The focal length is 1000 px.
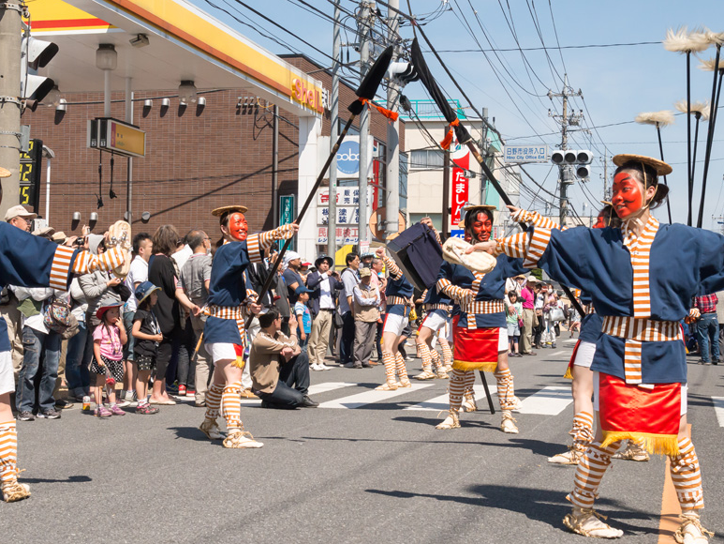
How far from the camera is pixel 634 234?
17.7ft

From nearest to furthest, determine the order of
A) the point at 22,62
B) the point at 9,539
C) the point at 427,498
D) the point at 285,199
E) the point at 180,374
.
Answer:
the point at 9,539
the point at 427,498
the point at 180,374
the point at 22,62
the point at 285,199

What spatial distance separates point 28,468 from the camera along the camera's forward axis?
23.0 feet

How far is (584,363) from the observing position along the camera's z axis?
7.97m

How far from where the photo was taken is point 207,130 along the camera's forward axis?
36.7m

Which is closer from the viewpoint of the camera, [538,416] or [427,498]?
[427,498]

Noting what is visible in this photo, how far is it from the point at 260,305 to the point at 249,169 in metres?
28.1

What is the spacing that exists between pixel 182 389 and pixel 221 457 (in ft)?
16.1

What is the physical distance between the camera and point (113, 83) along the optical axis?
84.8 feet

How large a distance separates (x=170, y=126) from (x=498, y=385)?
95.9 ft

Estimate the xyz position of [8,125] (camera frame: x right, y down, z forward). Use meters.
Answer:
(-4.00, -1.66, 11.18)

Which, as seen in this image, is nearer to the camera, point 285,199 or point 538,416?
point 538,416

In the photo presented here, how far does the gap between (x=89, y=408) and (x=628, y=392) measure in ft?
22.3

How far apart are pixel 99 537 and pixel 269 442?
12.0 feet

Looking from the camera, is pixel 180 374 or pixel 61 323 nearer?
pixel 61 323

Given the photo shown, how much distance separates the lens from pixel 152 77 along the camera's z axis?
2495 cm

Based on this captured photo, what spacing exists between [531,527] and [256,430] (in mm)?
4392

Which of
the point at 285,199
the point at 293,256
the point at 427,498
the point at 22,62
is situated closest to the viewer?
the point at 427,498

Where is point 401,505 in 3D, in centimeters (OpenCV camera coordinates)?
(24, 139, 596)

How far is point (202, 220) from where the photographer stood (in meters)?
36.8

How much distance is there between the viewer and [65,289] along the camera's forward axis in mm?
5871

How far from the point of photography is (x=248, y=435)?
329 inches

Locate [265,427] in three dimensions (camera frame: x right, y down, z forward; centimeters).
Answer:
(-94, 151, 965)
